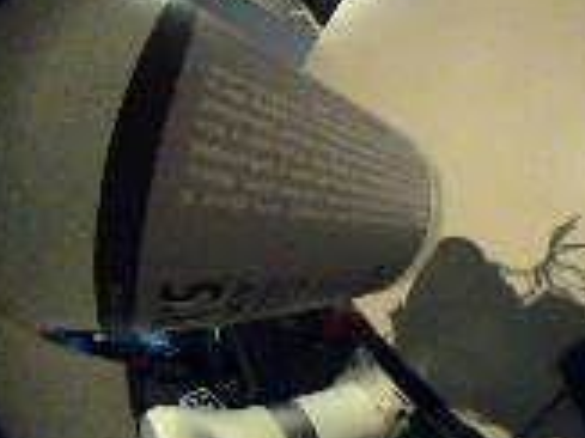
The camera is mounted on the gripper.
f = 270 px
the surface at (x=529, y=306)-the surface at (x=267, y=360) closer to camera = surface at (x=529, y=306)
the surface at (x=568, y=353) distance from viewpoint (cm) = 13.6
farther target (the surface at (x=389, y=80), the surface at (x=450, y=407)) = surface at (x=389, y=80)
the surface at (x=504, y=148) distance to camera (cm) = 21.6
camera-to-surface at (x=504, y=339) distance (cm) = 19.7
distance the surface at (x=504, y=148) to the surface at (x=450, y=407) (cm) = 29.9
